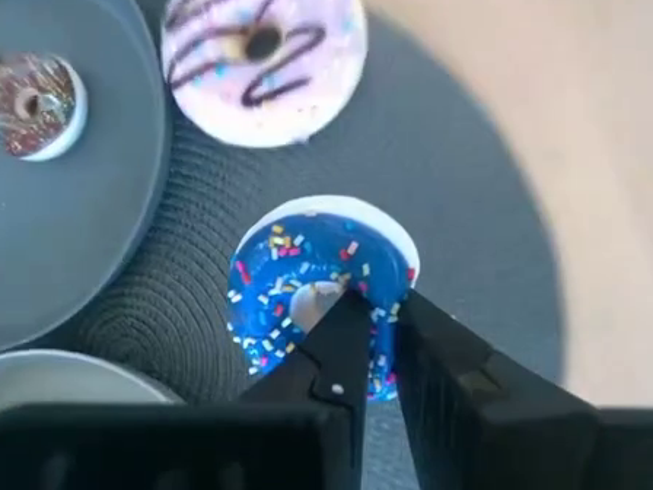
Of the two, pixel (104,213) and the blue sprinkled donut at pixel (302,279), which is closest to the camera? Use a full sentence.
Of pixel (104,213) and the blue sprinkled donut at pixel (302,279), the camera is closer to the blue sprinkled donut at pixel (302,279).
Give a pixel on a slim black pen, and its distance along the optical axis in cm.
I can't see the slim black pen here.
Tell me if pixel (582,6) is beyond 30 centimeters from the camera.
No
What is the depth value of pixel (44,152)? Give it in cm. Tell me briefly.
Pixel (44,152) is at a depth of 21.0 centimeters.
